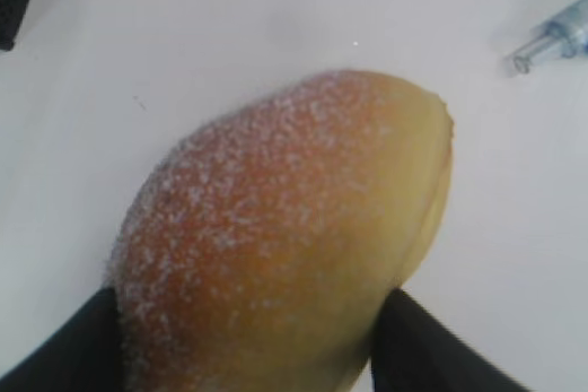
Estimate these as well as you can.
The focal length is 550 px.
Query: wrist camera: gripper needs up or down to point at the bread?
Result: Head up to aim at the bread.
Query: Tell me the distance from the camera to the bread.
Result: Maybe 0.103 m.
